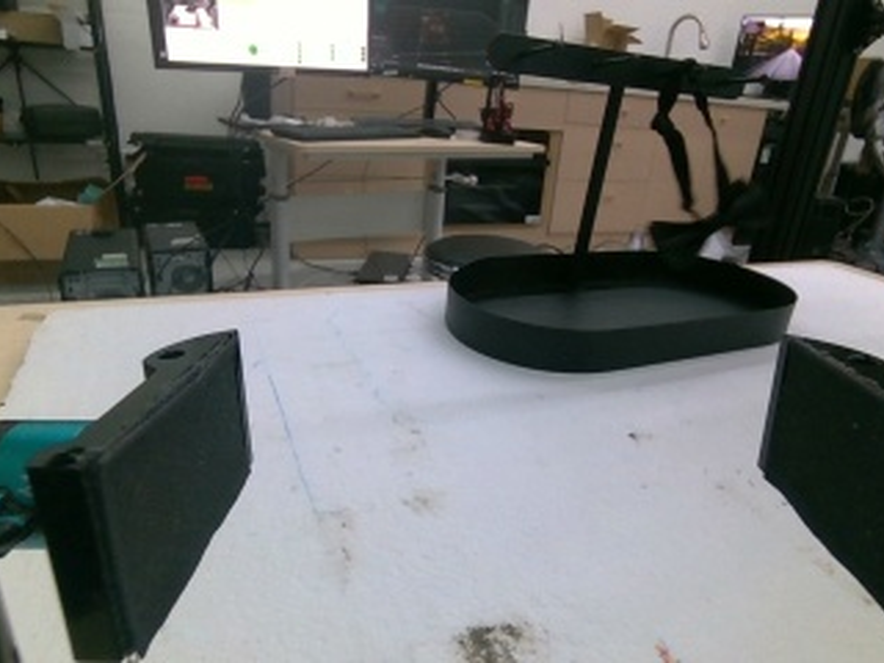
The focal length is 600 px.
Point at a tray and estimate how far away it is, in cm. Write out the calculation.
Position in the image: (592, 310)
Endpoints: (446, 312), (791, 312)
Size in pixels = 791 - 446 = 345 px
Real size: about 25.8 cm
Depth = focal length * real size / size in pixels = 600 * 25.8 / 345 = 44.9 cm
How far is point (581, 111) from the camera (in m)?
2.79
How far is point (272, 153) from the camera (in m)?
1.76
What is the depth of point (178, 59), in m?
1.49
